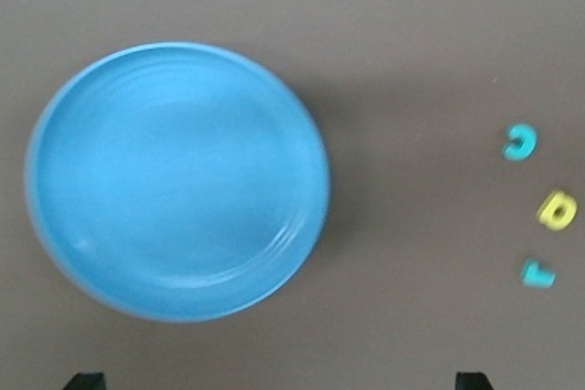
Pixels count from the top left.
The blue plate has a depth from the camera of 41.5 centimeters.
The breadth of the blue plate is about 19.8 centimeters.
